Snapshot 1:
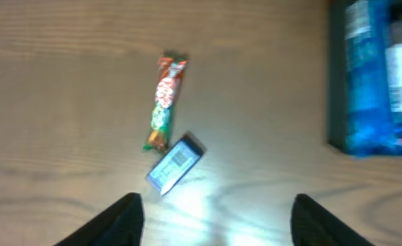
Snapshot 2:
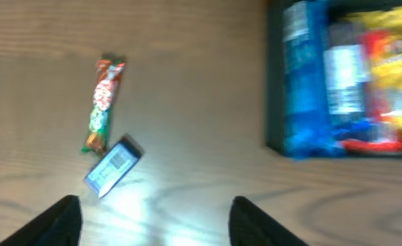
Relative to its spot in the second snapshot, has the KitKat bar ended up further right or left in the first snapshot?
right
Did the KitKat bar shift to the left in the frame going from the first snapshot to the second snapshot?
yes
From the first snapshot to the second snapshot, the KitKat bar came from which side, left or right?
right
